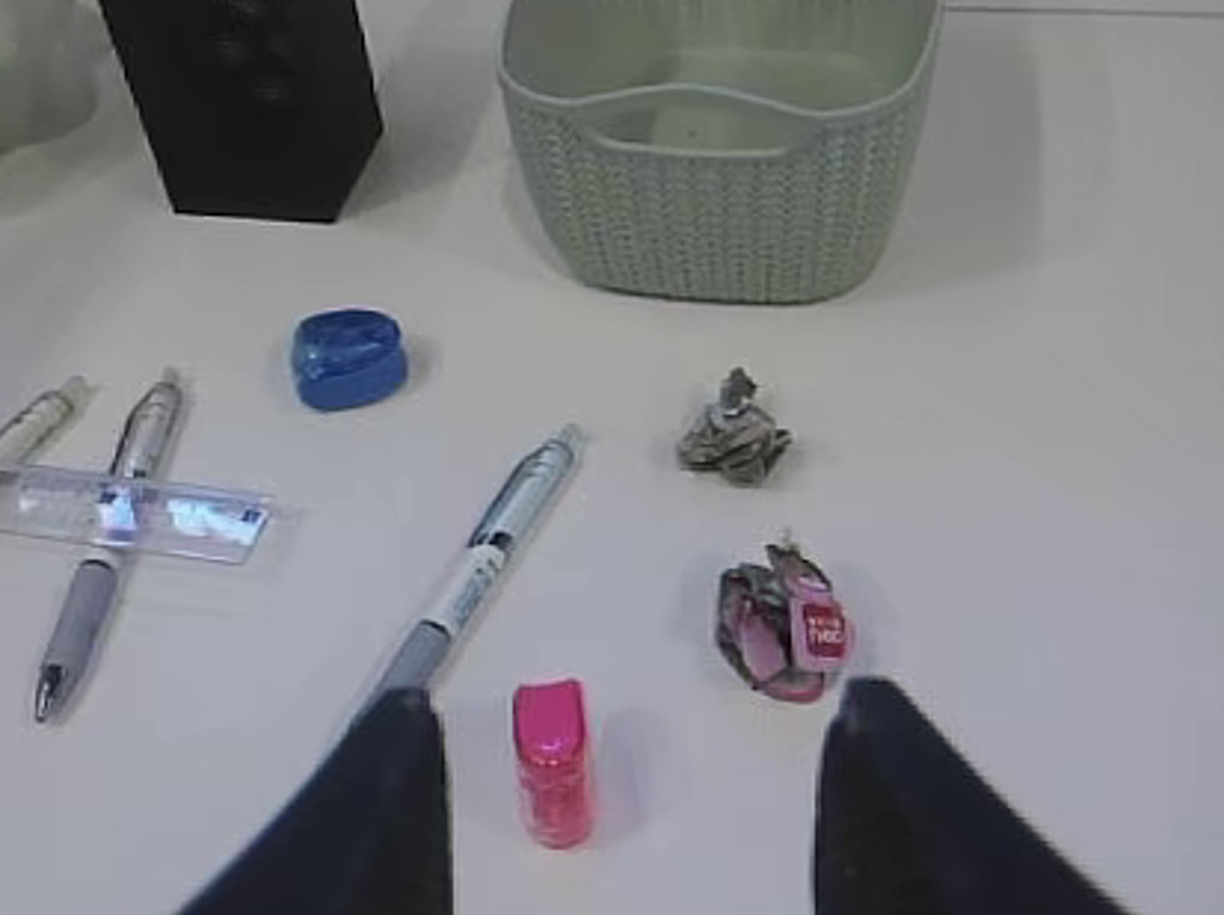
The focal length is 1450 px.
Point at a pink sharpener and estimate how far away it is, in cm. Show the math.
Position in the image: (555, 756)
Opposite edges: (546, 683), (561, 848)
Span in pixels = √((561 − 546)² + (848 − 683)²) = 166 px
True span ≈ 4.5 cm
Depth = focal length × true span / span in pixels = 1450 × 4.5 / 166 = 39.3 cm
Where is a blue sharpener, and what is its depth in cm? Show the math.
Position in the image: (354, 353)
Opposite edges: (291, 361), (407, 361)
Span in pixels = 407 − 291 = 116 px
True span ≈ 4.0 cm
Depth = focal length × true span / span in pixels = 1450 × 4.0 / 116 = 50.0 cm
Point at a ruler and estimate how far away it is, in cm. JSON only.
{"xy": [40, 498], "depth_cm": 48.5}
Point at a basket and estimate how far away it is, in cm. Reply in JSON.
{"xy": [718, 185], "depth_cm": 49.6}
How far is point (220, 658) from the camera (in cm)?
44.4
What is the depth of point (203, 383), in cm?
53.4
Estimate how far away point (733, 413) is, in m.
0.477
